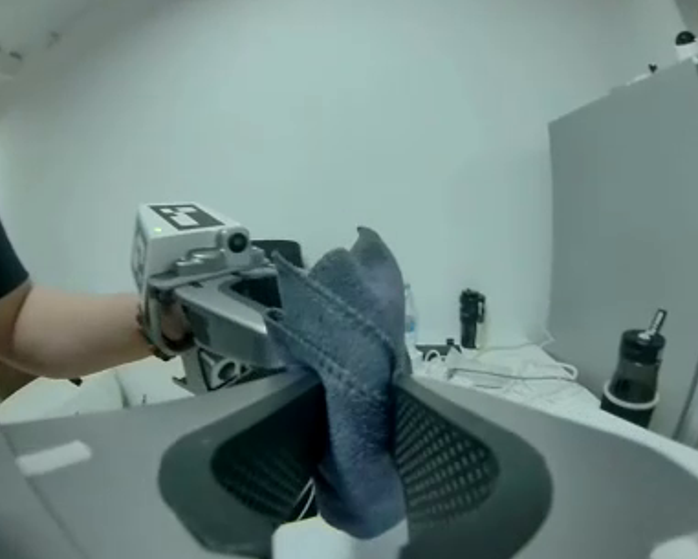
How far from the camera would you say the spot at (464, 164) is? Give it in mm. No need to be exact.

About 815mm.

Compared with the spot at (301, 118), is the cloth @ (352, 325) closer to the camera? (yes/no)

Yes

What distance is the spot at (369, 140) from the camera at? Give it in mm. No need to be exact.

The spot at (369, 140) sits about 858mm away.

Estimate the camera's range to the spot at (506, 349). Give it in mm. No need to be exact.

Its depth is about 850mm.

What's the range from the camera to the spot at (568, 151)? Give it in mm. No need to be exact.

It's about 587mm away.

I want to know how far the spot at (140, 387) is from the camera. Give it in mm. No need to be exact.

Around 1300mm.

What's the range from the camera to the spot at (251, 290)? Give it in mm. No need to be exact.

Maybe 213mm.

